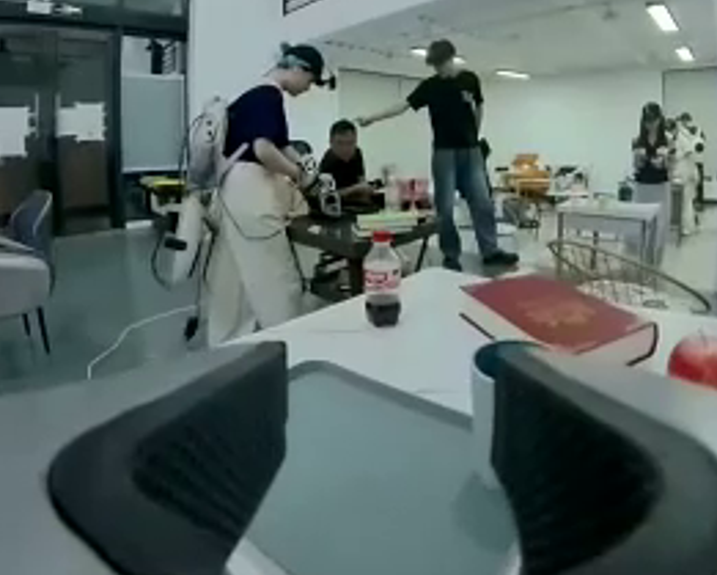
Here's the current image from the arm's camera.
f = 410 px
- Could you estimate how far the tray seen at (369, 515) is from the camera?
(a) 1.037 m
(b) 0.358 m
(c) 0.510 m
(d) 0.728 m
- b
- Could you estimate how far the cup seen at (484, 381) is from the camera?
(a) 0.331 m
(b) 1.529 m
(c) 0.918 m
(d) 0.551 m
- a
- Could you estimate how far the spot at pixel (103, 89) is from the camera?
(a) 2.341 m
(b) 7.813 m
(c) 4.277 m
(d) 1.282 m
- c
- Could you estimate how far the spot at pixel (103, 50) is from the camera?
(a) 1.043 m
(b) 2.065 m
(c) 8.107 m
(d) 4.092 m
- d
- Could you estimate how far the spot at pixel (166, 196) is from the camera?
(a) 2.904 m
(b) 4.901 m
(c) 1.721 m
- b
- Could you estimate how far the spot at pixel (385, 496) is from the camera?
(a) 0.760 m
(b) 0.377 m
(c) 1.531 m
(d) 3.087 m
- b
